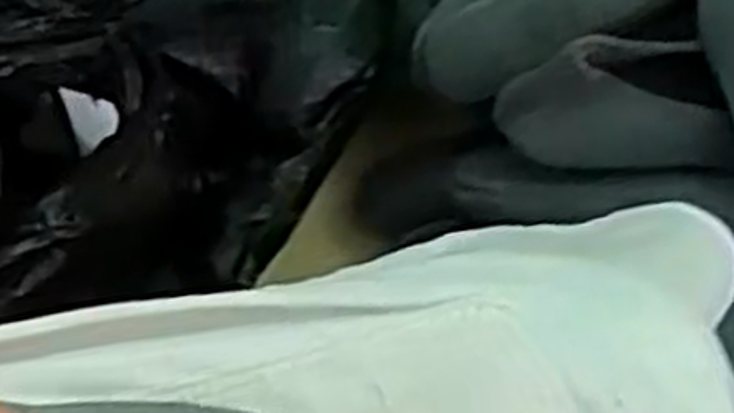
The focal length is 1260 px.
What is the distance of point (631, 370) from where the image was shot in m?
0.381

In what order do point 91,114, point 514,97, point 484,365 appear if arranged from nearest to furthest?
1. point 484,365
2. point 91,114
3. point 514,97

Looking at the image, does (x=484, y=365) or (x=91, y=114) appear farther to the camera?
(x=91, y=114)

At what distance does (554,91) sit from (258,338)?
36.4cm

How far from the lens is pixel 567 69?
0.703 m

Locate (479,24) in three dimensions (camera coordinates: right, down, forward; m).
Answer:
(0.068, -0.111, 0.761)

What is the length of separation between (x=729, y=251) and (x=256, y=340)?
200 millimetres

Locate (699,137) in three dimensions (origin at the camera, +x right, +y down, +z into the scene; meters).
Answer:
(0.196, -0.040, 0.738)

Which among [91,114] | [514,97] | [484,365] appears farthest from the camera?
[514,97]

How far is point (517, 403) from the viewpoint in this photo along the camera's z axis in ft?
1.223

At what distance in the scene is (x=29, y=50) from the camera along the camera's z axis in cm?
62.9

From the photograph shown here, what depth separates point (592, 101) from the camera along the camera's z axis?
708mm

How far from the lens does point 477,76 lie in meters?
0.780

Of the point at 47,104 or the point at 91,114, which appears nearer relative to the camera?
the point at 91,114

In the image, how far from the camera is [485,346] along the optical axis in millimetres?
380

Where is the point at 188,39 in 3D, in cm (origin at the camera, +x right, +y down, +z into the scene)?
(-10.5, -9.8, 73.5)

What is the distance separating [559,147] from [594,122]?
26 millimetres

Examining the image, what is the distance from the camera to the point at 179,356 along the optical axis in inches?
15.34

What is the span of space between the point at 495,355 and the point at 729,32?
16.91 inches

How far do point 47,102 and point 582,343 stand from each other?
0.445 m

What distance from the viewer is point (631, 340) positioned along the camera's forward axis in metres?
0.386

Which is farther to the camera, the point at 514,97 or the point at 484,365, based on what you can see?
the point at 514,97

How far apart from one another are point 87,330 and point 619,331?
16.6 cm
